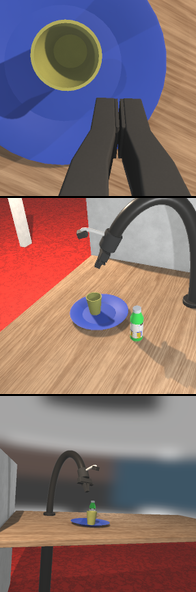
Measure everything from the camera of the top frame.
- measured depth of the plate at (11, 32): 32.2 cm
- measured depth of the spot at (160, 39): 31.9 cm
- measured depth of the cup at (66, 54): 32.8 cm
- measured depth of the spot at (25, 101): 34.2 cm
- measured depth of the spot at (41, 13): 31.9 cm
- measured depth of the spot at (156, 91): 33.3 cm
